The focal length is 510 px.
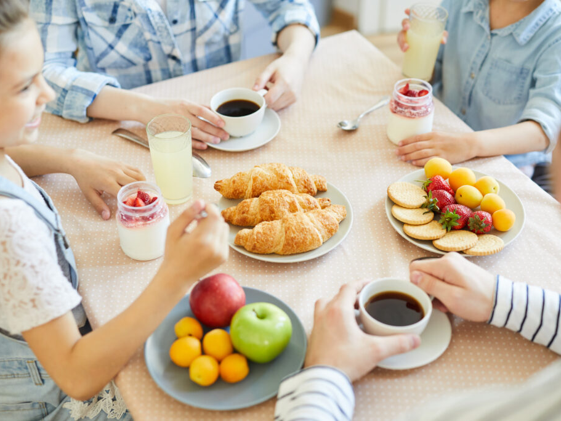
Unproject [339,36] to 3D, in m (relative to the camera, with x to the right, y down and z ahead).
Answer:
(0.19, -0.58, 1.69)

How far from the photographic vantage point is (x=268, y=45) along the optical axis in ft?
10.7

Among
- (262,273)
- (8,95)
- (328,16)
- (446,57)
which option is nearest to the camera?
(8,95)

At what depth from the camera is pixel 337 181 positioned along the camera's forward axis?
46.1 inches

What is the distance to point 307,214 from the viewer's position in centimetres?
101

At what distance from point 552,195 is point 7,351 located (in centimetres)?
120

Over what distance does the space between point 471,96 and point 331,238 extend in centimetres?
87

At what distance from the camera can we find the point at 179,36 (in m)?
1.63

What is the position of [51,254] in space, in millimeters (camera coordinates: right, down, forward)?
(-360, 70, 797)

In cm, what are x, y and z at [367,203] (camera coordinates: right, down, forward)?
(19, -1, 112)

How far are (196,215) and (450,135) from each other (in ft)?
2.38

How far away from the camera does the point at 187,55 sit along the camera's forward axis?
1.69 m

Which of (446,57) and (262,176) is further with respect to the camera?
(446,57)

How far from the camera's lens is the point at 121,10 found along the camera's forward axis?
1.47 m

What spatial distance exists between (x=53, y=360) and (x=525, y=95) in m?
1.37

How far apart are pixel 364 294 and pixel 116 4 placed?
113 cm

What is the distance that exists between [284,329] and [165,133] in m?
0.57

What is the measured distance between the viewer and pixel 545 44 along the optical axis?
137cm

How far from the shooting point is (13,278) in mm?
729

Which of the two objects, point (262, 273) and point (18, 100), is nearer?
point (18, 100)

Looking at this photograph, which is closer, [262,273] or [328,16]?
[262,273]

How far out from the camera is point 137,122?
4.38 ft

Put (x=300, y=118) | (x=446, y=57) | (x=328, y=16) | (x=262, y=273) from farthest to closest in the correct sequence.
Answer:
(x=328, y=16) → (x=446, y=57) → (x=300, y=118) → (x=262, y=273)
